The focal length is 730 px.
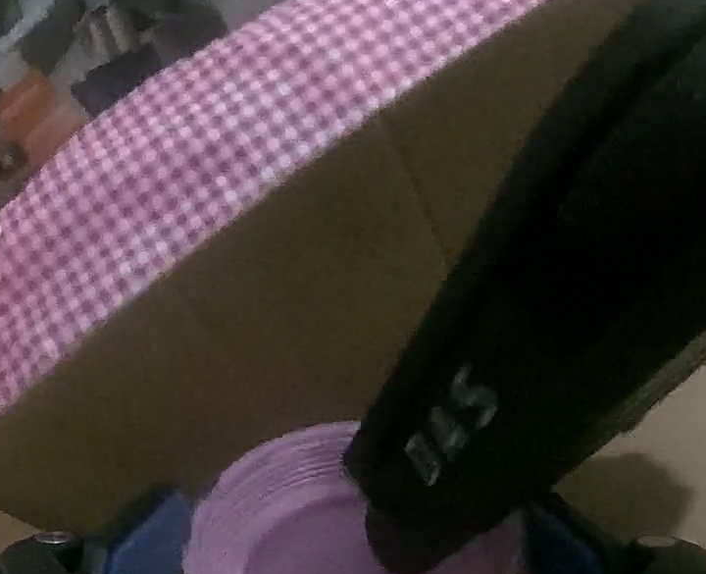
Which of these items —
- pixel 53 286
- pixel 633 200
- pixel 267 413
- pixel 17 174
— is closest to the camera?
pixel 633 200

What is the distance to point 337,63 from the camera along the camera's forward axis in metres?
0.31

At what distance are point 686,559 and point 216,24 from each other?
1.01m

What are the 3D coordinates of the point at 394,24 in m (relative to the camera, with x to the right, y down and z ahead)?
(0.018, -0.117, 0.313)

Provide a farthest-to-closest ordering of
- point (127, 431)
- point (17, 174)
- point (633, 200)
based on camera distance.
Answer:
point (17, 174) → point (127, 431) → point (633, 200)

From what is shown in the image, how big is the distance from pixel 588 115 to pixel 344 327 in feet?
0.42

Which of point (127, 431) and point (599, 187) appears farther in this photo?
point (127, 431)

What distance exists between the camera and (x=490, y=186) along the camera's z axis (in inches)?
6.91

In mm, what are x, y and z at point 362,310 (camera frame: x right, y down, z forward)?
(2, 6, 178)

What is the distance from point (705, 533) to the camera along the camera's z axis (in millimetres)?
173

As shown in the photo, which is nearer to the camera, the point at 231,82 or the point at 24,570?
the point at 24,570

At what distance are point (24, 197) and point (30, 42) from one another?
650mm

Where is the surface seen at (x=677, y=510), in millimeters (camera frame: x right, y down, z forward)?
(88, 60, 179)

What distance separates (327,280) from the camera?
16.6 centimetres

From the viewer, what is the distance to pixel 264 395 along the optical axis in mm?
178

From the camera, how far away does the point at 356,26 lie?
31.6 centimetres

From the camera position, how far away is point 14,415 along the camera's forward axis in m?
0.14

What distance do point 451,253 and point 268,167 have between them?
0.467 feet

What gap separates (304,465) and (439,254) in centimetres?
6.4

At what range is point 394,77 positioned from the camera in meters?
0.31

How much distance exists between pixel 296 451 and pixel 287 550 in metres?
0.02

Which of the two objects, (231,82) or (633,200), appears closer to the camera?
(633,200)

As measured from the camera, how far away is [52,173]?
0.31 metres
